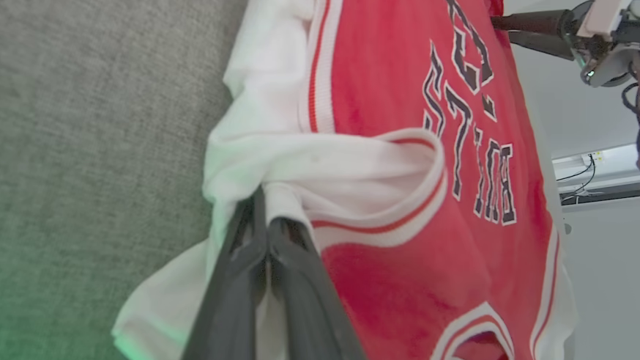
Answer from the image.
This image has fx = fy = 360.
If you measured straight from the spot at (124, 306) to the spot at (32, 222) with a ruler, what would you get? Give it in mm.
29
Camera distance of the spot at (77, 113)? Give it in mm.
74
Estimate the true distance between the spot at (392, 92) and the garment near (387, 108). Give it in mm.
12
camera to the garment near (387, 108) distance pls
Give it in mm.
143
